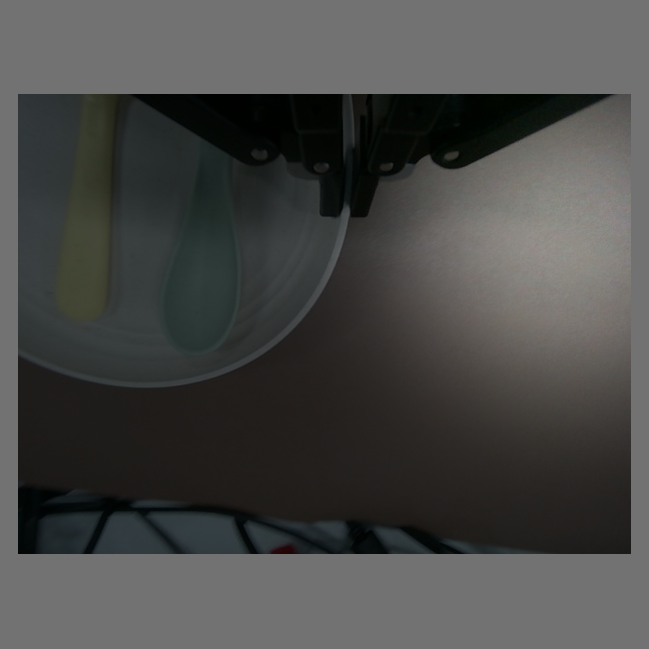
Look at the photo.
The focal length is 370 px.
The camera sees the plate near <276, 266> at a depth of 178 millimeters.
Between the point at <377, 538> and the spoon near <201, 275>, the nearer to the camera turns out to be the spoon near <201, 275>.
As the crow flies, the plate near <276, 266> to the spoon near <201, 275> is 35 millimeters.
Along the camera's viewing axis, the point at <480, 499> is 250 millimeters out.
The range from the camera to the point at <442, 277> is 203 millimeters.
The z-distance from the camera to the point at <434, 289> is 205 millimeters.
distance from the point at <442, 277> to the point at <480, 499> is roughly 158 millimeters
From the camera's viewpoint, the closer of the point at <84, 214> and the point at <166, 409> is the point at <84, 214>.
